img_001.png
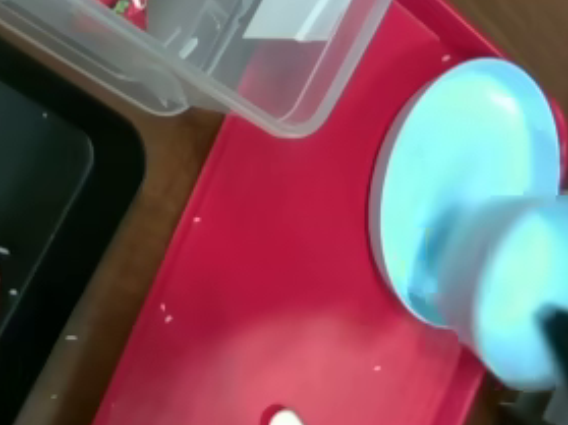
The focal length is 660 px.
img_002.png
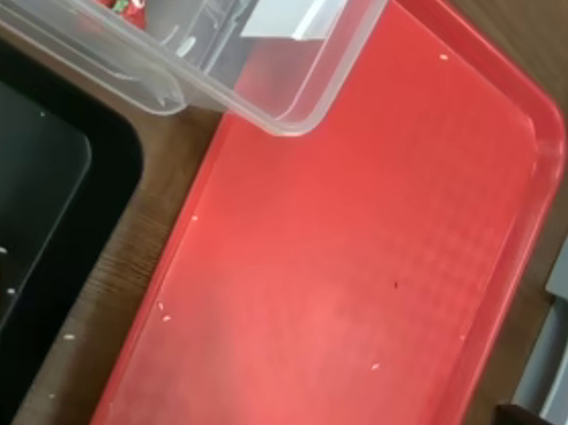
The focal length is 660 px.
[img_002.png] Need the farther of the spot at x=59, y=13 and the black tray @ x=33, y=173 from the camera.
The black tray @ x=33, y=173
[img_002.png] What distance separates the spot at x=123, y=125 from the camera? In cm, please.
31.2cm
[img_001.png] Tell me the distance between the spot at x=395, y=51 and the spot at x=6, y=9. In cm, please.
24.9cm
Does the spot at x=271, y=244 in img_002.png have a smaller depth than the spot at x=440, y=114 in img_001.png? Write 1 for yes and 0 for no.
1
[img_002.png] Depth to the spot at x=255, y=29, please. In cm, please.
32.6cm
